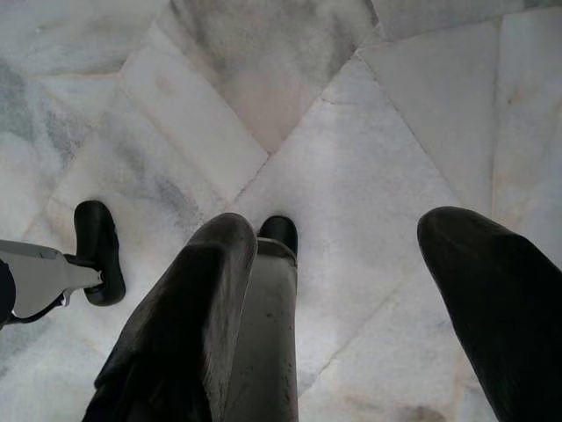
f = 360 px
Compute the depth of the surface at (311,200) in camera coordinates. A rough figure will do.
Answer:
24 in
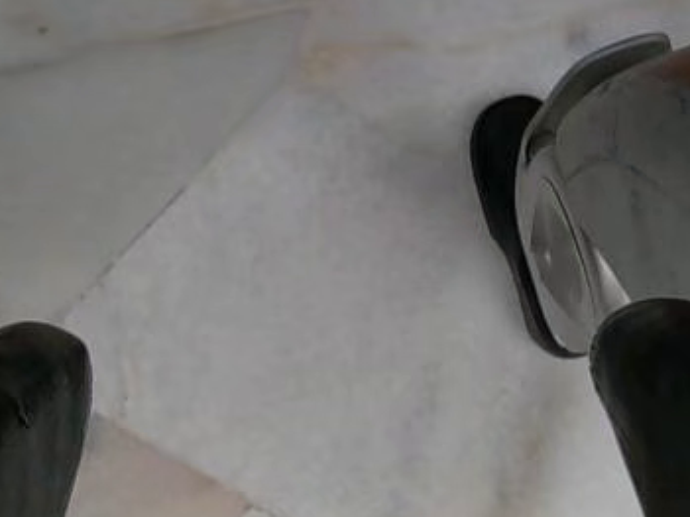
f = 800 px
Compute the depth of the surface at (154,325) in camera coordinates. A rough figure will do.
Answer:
25 in
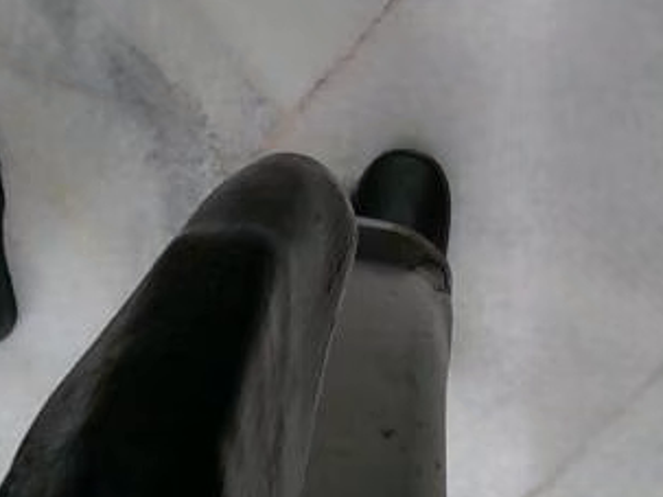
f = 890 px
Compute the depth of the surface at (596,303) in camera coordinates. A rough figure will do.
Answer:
25 in
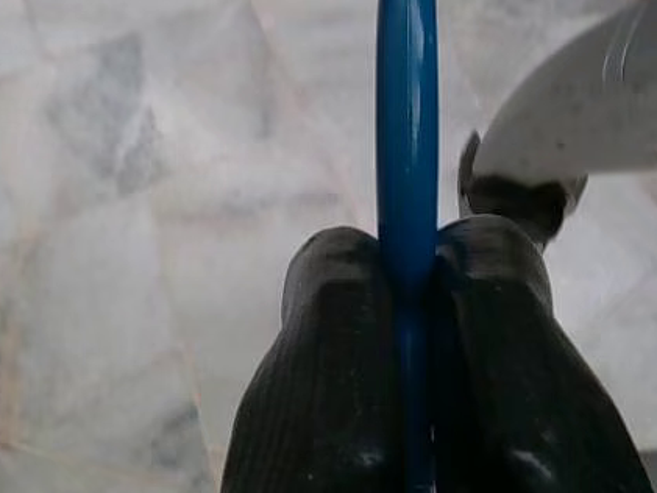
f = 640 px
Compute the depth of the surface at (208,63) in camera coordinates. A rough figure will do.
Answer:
37 in
